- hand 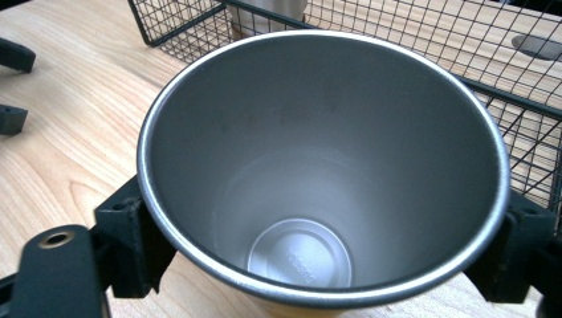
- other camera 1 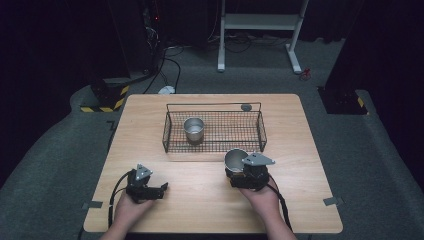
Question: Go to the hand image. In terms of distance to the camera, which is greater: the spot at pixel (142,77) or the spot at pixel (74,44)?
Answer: Of the spot at pixel (142,77) and the spot at pixel (74,44), the more distant from the viewpoint is the spot at pixel (74,44).

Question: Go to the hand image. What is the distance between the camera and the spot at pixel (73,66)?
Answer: Seen from the camera, the spot at pixel (73,66) lies at a depth of 28.3cm.

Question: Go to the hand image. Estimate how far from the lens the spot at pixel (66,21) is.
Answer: From the lens, the spot at pixel (66,21) is about 34.2cm away.

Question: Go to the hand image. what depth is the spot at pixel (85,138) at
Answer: Along the camera's viewing axis, the spot at pixel (85,138) is 22.3cm out.

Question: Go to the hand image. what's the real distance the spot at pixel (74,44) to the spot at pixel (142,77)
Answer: The direct distance between the spot at pixel (74,44) and the spot at pixel (142,77) works out to 11.3cm.

